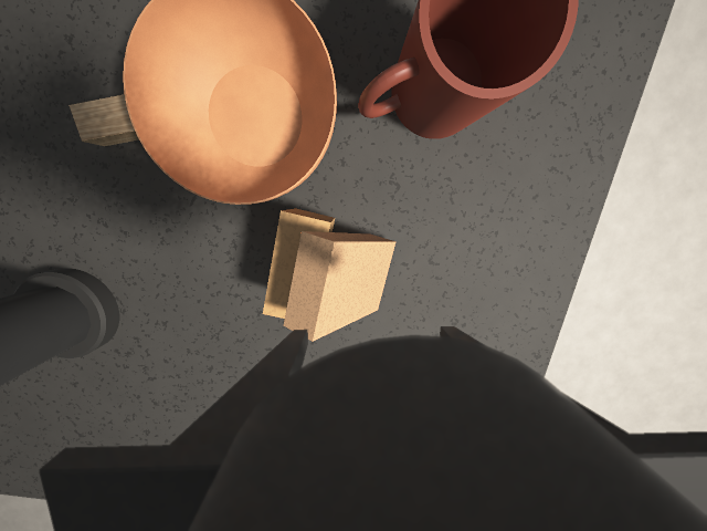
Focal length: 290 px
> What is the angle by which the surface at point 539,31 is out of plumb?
Approximately 0°.
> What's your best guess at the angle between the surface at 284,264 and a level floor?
Approximately 0°.
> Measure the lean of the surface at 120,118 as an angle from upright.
Approximately 90°.
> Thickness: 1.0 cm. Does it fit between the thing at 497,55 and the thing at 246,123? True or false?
True.
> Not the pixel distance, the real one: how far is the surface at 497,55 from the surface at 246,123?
Approximately 21.0 cm.
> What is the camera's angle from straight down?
Approximately 13°.
